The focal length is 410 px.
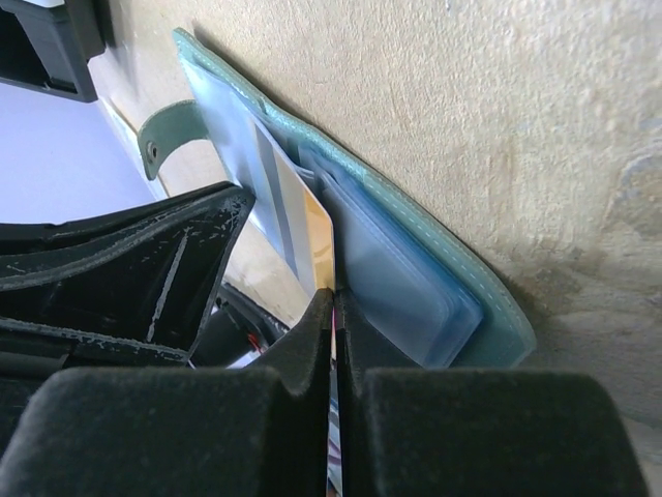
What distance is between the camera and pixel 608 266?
0.07 metres

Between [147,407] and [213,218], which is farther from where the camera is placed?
[213,218]

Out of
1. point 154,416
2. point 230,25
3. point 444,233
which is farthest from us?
point 230,25

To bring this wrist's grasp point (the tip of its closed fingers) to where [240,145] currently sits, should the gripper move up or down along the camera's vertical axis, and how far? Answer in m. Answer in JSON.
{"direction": "up", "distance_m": 0.059}

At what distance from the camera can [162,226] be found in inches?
6.69

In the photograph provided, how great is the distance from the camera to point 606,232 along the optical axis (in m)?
0.07

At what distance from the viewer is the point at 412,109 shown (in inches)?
3.31

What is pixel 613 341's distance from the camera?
76 millimetres

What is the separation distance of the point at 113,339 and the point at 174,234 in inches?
1.90

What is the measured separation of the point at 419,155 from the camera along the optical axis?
0.09 meters

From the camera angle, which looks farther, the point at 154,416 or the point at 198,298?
the point at 198,298

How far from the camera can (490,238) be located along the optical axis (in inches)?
3.42

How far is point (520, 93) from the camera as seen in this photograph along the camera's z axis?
63 mm

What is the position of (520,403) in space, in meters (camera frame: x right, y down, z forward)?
(0.015, 0.012, 0.033)

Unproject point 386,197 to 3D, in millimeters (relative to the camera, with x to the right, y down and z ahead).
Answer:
(12, -14, 103)

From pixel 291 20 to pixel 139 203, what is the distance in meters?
0.64

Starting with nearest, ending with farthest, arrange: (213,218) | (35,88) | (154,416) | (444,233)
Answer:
(154,416) → (444,233) → (213,218) → (35,88)

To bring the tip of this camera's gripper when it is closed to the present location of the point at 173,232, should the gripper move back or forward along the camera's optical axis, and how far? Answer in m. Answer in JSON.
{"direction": "forward", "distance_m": 0.024}

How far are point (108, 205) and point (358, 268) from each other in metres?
0.64

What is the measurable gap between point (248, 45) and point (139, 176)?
0.61m

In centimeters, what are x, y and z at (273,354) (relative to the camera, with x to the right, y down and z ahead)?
(-1.4, 2.1, 8.6)

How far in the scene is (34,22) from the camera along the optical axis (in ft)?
0.67

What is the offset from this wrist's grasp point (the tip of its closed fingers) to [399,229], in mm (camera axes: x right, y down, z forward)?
(17, -22, -45)

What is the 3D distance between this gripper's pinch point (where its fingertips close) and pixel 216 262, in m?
0.07

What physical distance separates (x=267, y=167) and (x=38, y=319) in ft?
0.32

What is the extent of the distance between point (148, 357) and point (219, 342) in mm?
290
